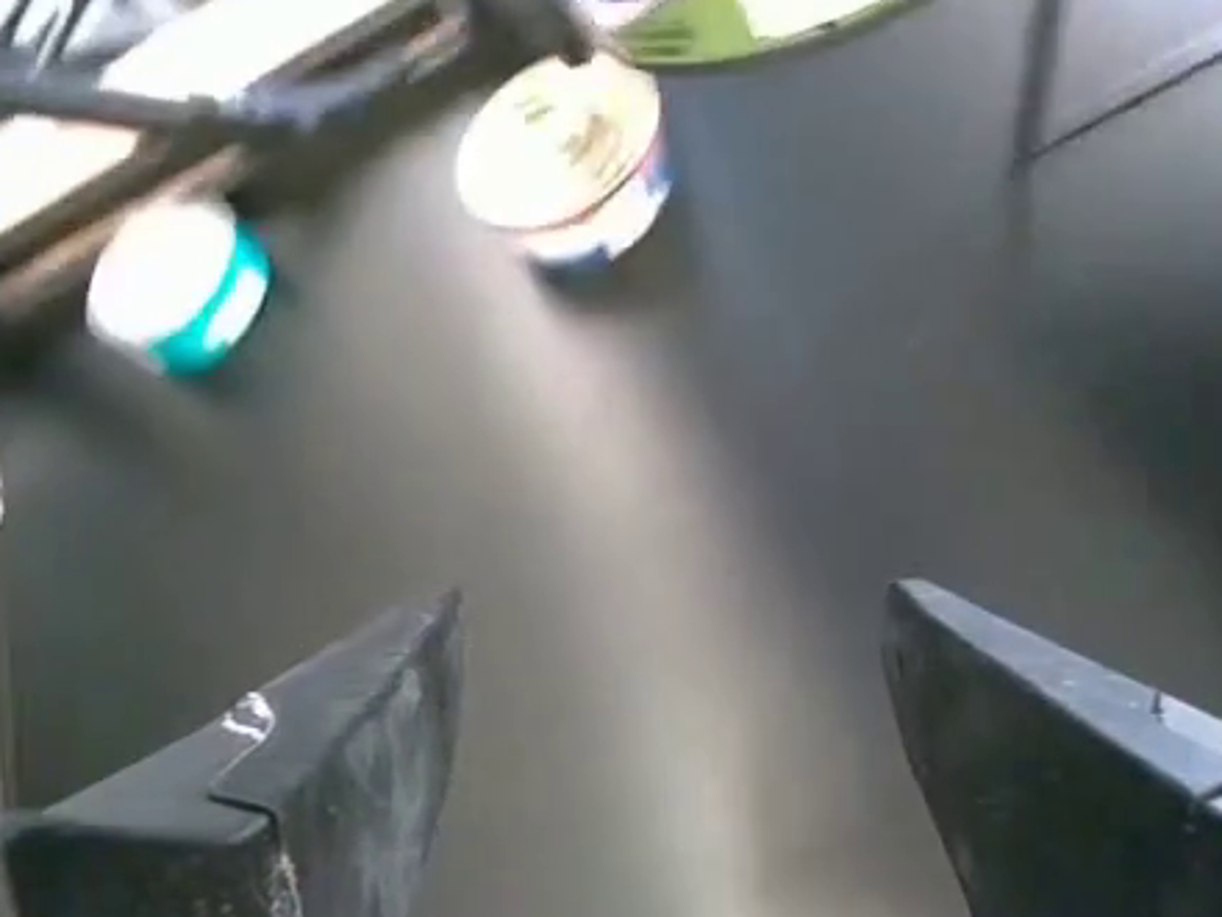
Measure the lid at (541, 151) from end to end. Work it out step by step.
True size ≈ 9.1 cm
Edges: (472, 210), (636, 73)
Size in pixels = √((636 - 472)² + (210 - 73)²) = 214 px
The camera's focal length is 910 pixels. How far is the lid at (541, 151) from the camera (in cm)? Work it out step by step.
Distance = focal length × true size / size in pixels = 910 × 9.1 / 214 = 38.7 cm
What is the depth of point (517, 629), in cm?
35.6
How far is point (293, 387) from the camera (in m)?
0.44
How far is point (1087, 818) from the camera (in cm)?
6.9
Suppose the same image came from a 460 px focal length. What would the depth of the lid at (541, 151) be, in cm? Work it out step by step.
Distance = focal length × true size / size in pixels = 460 × 9.1 / 214 = 19.6 cm
